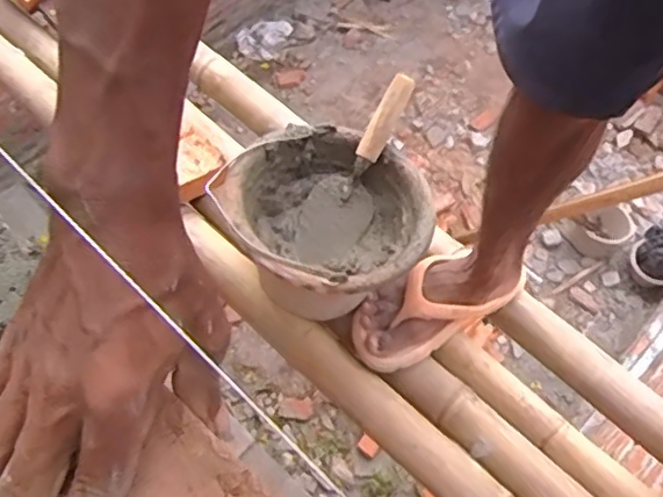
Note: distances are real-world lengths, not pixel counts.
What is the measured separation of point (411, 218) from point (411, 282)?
9.9cm

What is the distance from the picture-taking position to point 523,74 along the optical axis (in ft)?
1.703

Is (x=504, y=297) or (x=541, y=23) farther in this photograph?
(x=504, y=297)

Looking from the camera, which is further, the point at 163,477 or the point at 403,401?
the point at 403,401

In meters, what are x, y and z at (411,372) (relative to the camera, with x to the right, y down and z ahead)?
(0.104, 0.161, 0.855)

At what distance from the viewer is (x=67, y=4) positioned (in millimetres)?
269

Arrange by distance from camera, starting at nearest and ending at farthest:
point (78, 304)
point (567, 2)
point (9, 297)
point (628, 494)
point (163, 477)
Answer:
point (78, 304) < point (163, 477) < point (9, 297) < point (567, 2) < point (628, 494)

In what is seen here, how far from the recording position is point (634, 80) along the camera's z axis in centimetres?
50.0

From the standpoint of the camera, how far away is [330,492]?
260.8 cm

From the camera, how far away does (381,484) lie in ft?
8.799

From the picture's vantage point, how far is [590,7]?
46.5 cm

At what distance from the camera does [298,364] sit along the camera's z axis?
83.8 cm

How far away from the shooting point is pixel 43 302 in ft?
0.935

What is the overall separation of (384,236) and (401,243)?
0.194 feet

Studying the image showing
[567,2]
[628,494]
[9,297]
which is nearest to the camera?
[9,297]

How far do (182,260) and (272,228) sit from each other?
569mm

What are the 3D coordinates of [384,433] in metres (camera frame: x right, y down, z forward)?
(0.066, 0.229, 0.814)

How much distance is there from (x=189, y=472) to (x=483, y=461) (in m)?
0.619

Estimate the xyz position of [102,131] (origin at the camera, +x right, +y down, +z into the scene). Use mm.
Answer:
(-94, -48, 271)

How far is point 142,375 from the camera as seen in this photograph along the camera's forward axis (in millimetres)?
274

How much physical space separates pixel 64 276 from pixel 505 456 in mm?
693

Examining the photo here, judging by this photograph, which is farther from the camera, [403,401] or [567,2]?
[403,401]

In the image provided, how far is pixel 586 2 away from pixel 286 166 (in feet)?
1.548
